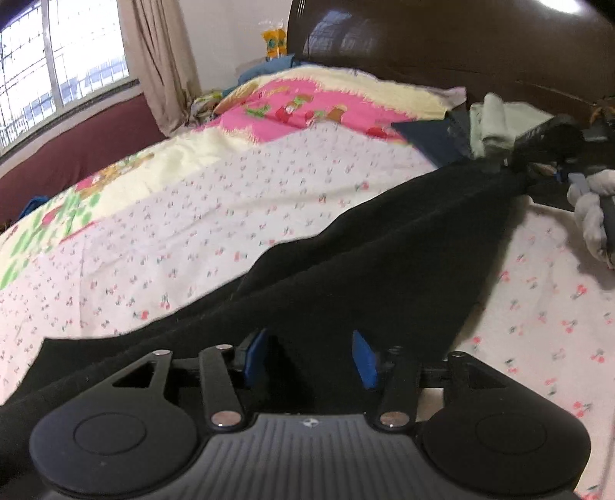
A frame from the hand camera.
Q1. From where this photo was taken, how far away is the point at (153,82), in mm?
A1. 1453 millimetres.

Q2. Guess how far the point at (121,124) is from the lens. (Unit: mm)
A2. 1475 millimetres.

Q3. Does the photo show a folded pale green garment? Yes or no?
A3. Yes.

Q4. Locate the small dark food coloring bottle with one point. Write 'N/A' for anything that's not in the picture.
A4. N/A

Q5. Point to the glossy dark headboard. Write 'N/A' for anything that's not in the picture.
A5. (442,42)

